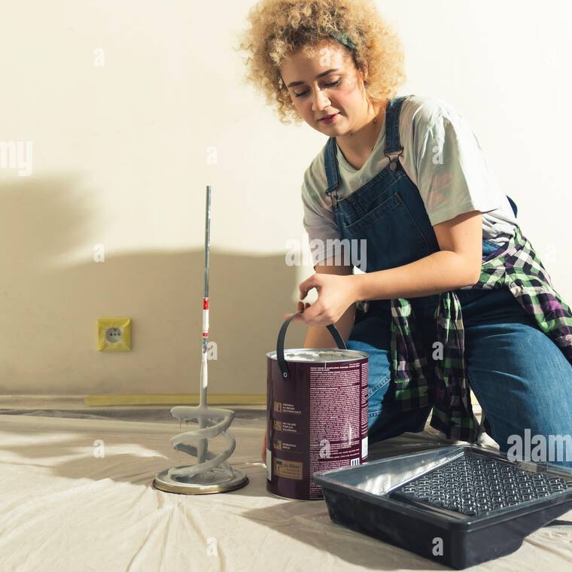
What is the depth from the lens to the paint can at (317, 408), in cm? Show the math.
Edges: (292, 318), (292, 499)
True size parallel to the image plane ≈ 27.6 cm
Apparent size = 499 - 318 = 181 px
Focal length ≈ 730 px
Depth = focal length × true size / apparent size = 730 × 27.6 / 181 = 111.3 cm
